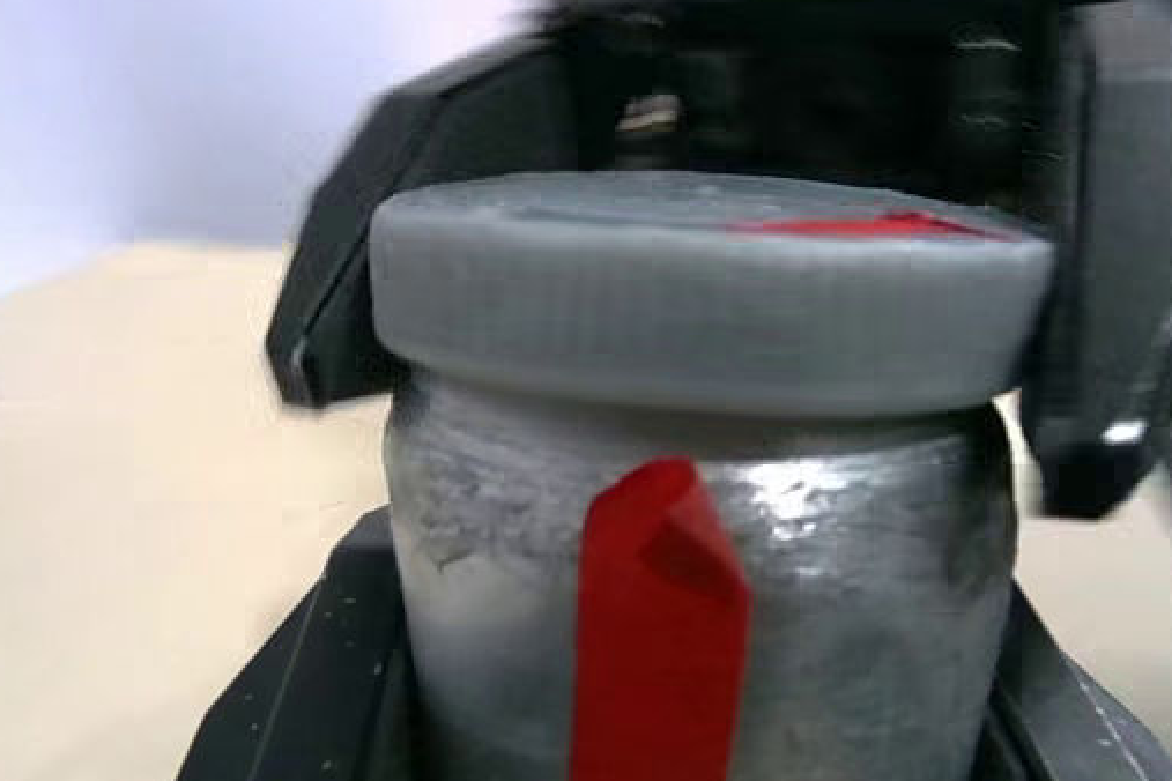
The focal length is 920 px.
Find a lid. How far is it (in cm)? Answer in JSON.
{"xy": [648, 289], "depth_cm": 5.3}
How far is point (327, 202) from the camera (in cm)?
7.7
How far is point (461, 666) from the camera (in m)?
0.063
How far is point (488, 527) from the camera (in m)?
0.060
